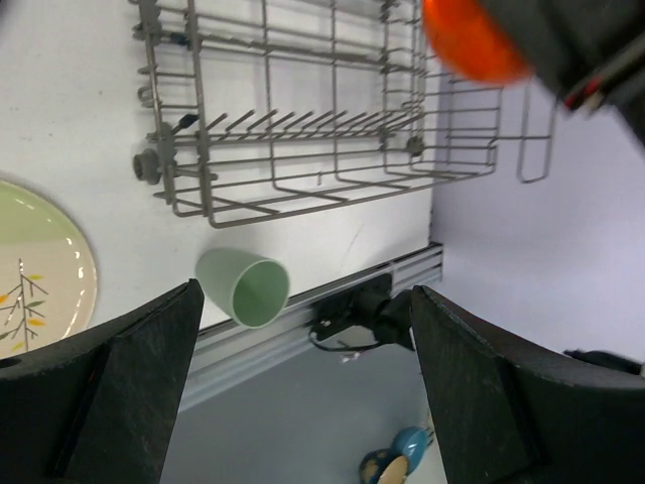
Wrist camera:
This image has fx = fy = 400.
Suppose another picture is butted against this photo's left edge. Is the cream plate @ 47,271 nearer that shared border than the opposite edge?
yes
If I nudge the cup @ 232,289 horizontally to decrease its separation from the gripper, does it move right or left?
right
If I pad the canvas so the small wheel @ 146,168 ends up centred, which side needs no padding, left or right?
right
After mirroring the image left-to-right, which would appear higher, the cup @ 232,289 or the small wheel @ 146,168?
the small wheel
